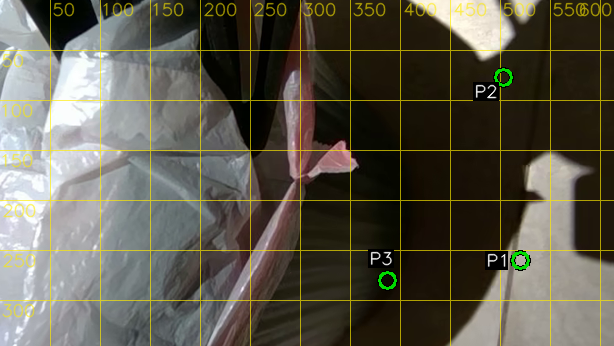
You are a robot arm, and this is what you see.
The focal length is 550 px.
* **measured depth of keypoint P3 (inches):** 14.9
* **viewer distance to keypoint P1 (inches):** 14.1
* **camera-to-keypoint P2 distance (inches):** 14.0
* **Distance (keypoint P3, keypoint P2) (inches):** 5.9
